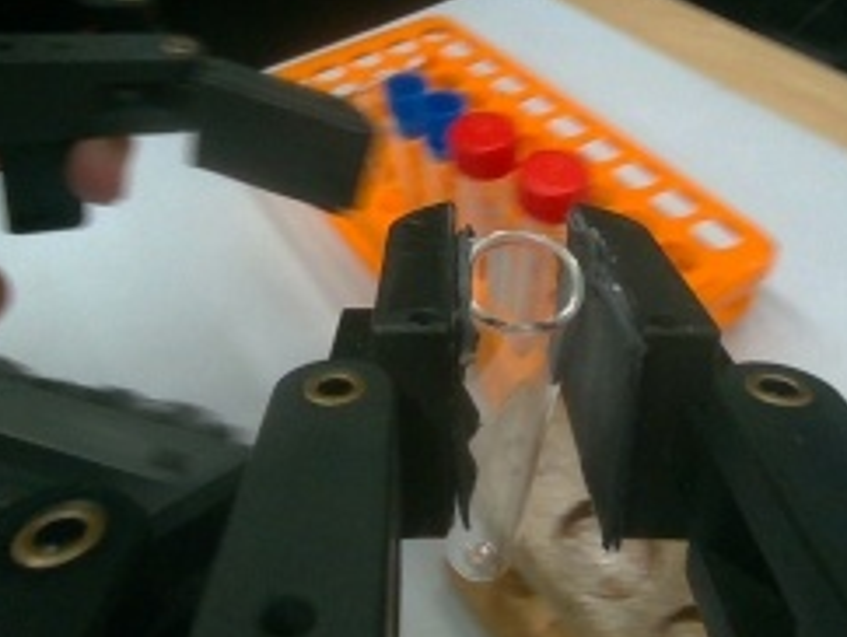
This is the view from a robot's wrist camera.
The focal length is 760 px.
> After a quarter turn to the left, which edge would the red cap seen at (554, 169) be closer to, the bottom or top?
top
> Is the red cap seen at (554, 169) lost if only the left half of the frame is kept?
yes
